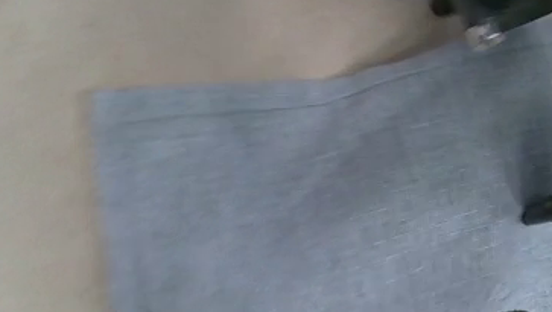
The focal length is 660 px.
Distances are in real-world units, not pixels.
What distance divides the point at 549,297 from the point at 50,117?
21.8cm

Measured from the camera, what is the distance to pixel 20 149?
0.223 m

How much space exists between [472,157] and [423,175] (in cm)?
2.1

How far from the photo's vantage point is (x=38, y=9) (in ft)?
0.737

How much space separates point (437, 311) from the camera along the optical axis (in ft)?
0.828

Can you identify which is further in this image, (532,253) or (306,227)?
(532,253)

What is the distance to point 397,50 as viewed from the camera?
10.40 inches

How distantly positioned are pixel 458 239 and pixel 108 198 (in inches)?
5.14

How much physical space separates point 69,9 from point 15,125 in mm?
41

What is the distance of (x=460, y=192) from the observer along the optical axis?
0.812 feet

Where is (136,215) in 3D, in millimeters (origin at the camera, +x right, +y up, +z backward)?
(-48, -21, -233)

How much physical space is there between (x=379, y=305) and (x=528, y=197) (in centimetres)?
7.5

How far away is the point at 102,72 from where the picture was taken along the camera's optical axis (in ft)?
0.756

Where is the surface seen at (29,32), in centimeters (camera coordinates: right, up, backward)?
(-7.8, 3.9, -22.4)

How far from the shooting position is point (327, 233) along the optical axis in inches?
9.45

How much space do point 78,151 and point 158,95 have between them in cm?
3.3

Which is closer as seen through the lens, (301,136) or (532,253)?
(301,136)

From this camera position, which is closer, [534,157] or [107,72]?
[107,72]

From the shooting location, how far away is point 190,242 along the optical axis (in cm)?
23.6

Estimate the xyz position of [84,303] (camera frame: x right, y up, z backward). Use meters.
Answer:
(-0.065, -0.051, -0.229)

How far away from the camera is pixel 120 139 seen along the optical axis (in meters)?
0.232
